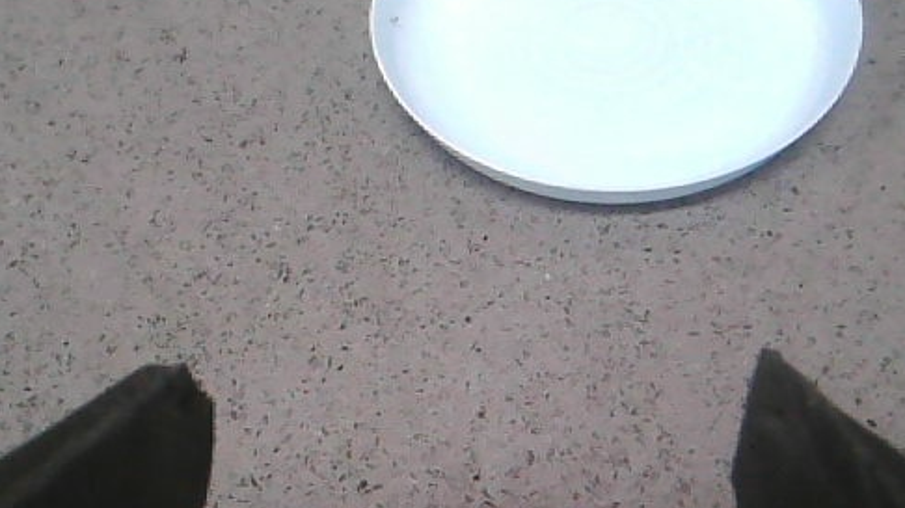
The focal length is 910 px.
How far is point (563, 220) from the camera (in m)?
0.317
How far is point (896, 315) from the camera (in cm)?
28.8
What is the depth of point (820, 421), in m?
0.095
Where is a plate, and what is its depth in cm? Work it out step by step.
Position in the image: (617, 21)
Endpoints: (369, 30), (861, 30)
Size in the image = 861 - 369 = 492 px
Actual size ≈ 18.2 cm
Depth = focal length · actual size / size in the image = 910 · 18.2 / 492 = 33.7 cm
